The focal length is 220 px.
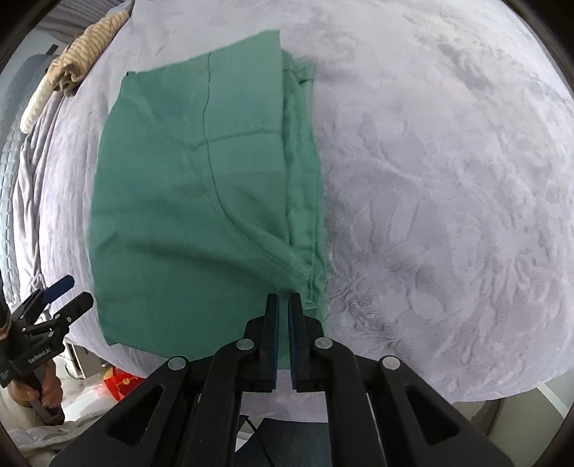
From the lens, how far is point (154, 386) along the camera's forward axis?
0.05 m

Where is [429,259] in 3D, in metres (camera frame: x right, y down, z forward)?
(0.106, 0.012, 0.134)

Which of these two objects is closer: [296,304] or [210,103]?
[296,304]

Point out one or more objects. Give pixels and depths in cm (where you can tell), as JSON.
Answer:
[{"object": "striped cloth", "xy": [83, 60]}, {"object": "garment", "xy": [187, 215], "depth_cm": 14.9}]

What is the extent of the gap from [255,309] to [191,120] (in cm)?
15.4

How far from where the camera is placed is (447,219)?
130 millimetres

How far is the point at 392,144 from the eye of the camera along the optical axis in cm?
14.6

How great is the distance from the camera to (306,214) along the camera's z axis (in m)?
0.14

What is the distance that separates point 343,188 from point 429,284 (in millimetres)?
98

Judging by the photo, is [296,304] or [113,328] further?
[113,328]

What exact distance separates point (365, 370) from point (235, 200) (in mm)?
120

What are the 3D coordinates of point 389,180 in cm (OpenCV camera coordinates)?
(7.9, -4.7, 14.6)

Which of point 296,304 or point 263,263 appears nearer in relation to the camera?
point 296,304

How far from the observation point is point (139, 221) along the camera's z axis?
0.16 meters

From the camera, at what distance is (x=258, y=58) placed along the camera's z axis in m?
0.14

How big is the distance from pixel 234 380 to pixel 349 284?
0.12 meters

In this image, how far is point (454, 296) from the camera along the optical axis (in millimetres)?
124

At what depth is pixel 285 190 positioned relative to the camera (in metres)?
0.14
